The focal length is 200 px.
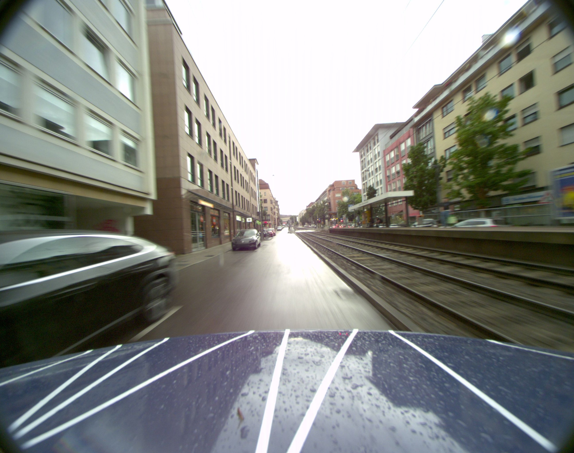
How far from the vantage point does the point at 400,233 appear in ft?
45.4

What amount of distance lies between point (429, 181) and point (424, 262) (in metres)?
23.3

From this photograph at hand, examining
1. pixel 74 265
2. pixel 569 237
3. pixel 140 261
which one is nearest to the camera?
pixel 74 265

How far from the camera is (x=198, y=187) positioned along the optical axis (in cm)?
1518

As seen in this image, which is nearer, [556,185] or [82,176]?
[82,176]

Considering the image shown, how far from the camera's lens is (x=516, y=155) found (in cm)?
1547

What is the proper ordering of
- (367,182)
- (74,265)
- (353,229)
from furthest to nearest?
1. (367,182)
2. (353,229)
3. (74,265)

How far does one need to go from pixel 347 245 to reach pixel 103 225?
14377 mm

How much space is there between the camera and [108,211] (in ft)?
29.8

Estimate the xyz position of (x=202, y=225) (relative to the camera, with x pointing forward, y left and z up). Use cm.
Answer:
(1613, 689, 27)

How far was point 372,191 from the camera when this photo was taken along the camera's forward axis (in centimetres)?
3899

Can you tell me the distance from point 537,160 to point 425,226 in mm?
11342

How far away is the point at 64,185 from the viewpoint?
5.94 meters

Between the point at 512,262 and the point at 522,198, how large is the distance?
1604cm

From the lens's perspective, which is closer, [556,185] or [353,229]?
[556,185]

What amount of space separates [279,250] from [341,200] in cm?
6588

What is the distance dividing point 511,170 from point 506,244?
11.2 meters

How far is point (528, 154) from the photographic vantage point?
16832 mm

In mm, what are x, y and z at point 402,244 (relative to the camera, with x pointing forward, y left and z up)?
(13949, -7914, -1105)

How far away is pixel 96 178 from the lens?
701cm

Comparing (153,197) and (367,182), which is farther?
(367,182)

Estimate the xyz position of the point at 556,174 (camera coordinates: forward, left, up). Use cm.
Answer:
(734, -977, 198)

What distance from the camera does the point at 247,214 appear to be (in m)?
33.0
